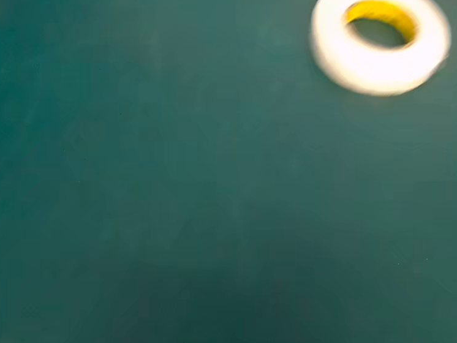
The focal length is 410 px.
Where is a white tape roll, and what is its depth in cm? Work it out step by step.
Position in the image: (375, 69)
Endpoints: (311, 33), (449, 39)
Span in the image = sqrt((449 - 311)^2 + (39 - 33)^2) = 138 px
Actual span: about 7.5 cm
Depth = focal length * actual span / span in the image = 410 * 7.5 / 138 = 22.3 cm
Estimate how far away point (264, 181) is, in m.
0.186
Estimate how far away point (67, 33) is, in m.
0.223
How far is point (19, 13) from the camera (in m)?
0.229
